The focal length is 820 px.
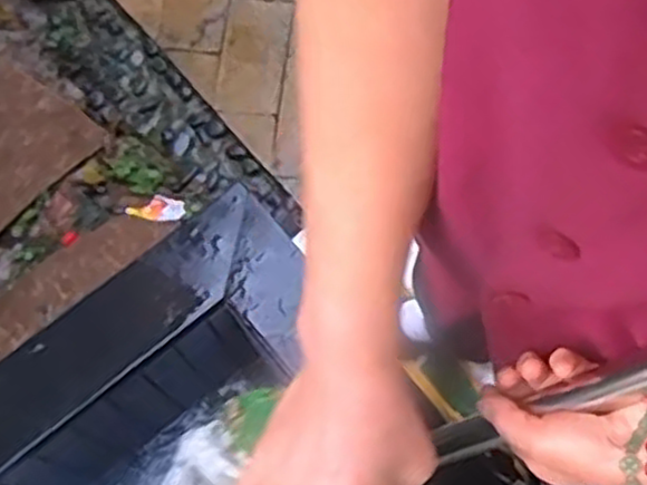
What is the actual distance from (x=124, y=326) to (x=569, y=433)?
683 mm

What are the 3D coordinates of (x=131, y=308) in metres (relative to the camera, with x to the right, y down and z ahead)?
(-0.226, 0.081, 0.997)

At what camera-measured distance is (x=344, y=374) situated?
1.253 feet

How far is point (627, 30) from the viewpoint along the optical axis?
0.657 ft

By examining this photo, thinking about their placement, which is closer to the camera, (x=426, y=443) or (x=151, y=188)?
(x=426, y=443)

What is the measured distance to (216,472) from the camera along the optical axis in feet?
1.519

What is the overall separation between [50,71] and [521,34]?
142.3 cm

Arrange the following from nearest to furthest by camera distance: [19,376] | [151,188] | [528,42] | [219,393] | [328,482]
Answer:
[528,42]
[328,482]
[19,376]
[219,393]
[151,188]

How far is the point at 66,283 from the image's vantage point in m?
1.377

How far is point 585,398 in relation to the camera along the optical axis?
425 mm

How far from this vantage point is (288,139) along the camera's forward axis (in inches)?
55.53

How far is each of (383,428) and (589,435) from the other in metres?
0.111

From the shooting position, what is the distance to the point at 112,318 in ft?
3.267

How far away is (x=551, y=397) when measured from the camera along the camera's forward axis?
443 mm

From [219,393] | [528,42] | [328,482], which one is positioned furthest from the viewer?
[219,393]

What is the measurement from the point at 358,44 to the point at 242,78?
1170 mm

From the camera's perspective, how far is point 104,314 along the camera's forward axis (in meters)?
0.994

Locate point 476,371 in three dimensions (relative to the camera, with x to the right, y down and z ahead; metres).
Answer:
(0.236, 0.199, 1.230)

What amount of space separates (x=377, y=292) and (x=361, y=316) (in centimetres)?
1.4

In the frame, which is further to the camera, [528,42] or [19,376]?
[19,376]

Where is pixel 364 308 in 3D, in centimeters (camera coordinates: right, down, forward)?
(1.9, 3.0, 37.2)

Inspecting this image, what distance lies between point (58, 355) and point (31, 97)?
2.276 feet

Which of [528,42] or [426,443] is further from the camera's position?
[426,443]
